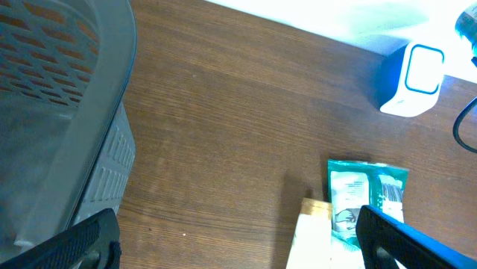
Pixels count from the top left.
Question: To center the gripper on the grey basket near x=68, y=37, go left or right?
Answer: The grey basket near x=68, y=37? left.

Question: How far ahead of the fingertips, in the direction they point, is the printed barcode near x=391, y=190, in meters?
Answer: Roughly 0.253 m ahead of the tips.

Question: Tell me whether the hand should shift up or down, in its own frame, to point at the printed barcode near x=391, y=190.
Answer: The gripper should go down.

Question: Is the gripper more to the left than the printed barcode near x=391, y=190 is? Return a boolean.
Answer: true

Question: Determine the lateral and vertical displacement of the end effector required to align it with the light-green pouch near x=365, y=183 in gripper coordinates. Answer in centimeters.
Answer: You'd move 21.6 cm right and 18.4 cm down.

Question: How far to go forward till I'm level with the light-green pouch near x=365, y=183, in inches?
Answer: Around 10.4 in forward.

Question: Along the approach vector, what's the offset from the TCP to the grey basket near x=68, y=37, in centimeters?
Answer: About 14.8 cm, forward only.

